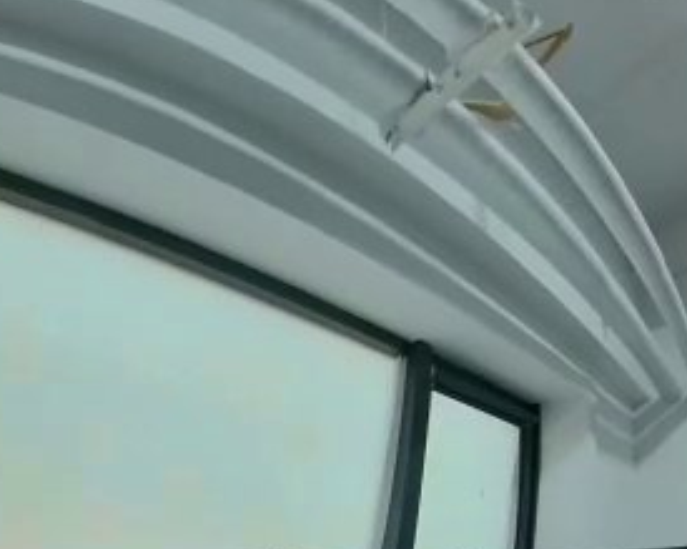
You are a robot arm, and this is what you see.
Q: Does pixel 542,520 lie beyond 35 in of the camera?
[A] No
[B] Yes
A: B
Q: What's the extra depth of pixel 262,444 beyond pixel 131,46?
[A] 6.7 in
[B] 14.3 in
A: A
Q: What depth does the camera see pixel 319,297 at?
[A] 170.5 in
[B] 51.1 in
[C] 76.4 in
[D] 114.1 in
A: B
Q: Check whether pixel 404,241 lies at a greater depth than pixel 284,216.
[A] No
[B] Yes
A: B
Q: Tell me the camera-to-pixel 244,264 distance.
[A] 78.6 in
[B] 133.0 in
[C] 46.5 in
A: C
